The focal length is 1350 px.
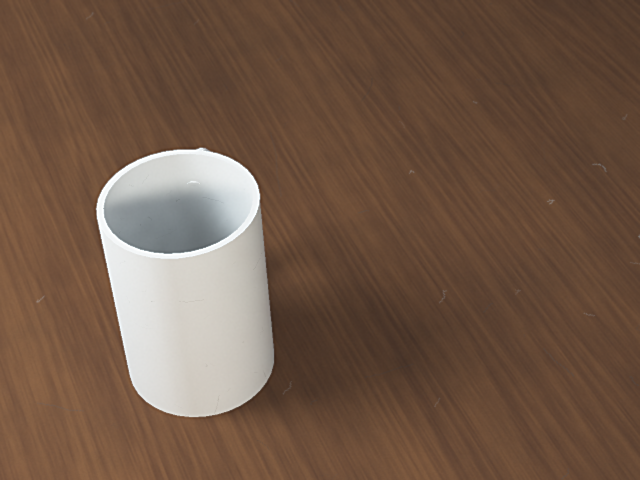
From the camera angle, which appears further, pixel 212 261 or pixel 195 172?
pixel 195 172

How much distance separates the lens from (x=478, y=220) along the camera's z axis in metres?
0.770

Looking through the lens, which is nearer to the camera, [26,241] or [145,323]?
[145,323]

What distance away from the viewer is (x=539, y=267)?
740mm

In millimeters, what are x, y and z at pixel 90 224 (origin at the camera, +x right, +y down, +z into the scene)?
(-133, -9, 780)

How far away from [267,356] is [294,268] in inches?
3.18

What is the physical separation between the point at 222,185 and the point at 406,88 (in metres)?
0.240

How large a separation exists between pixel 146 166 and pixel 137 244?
0.149 feet

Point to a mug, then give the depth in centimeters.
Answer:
[194, 297], 61.5 centimeters

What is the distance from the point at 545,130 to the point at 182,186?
10.46 inches

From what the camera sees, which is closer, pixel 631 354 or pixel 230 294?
pixel 230 294

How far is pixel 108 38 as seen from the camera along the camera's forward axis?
0.916 meters

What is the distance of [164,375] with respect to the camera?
0.655 m

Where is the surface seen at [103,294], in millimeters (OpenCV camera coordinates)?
(-119, 30, 738)

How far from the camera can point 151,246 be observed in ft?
2.237

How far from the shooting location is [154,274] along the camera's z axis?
0.606 metres

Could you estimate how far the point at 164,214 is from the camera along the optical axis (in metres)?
0.673

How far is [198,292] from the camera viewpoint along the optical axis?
614 mm
